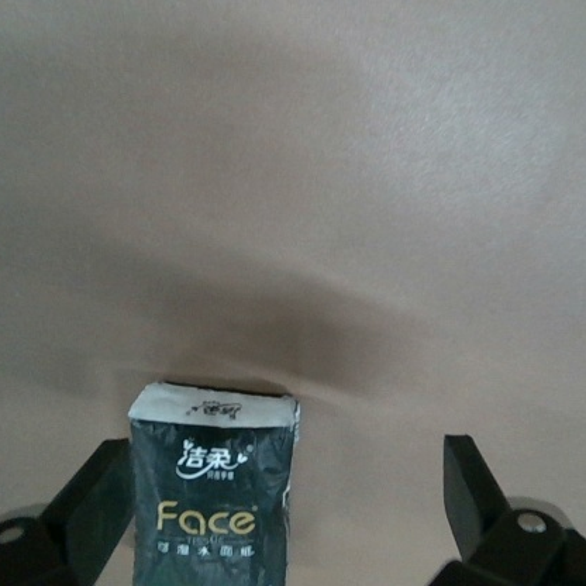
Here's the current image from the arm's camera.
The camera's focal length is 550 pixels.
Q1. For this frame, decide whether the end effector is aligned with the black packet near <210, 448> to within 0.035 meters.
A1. Yes

